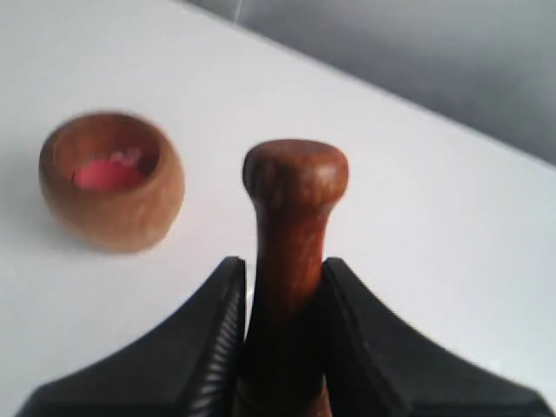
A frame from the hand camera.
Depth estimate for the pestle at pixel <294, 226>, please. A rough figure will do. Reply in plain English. Along the camera's viewing axis, the pestle at pixel <294, 226> is 4 inches out.
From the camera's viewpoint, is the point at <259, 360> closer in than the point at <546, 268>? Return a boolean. True
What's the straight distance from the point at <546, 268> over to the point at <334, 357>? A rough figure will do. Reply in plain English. The distance from the point at <546, 268> to the point at <334, 357> is 19 inches.
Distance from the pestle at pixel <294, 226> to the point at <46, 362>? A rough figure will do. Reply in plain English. The 3D distance between the point at <46, 362> and the pestle at pixel <294, 226> comes to 13 inches.
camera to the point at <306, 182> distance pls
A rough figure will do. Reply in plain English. Measured from the camera, the point at <306, 182> is 4 inches away.
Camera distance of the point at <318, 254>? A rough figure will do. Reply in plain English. In camera coordinates, the point at <318, 254> has a depth of 4 inches.
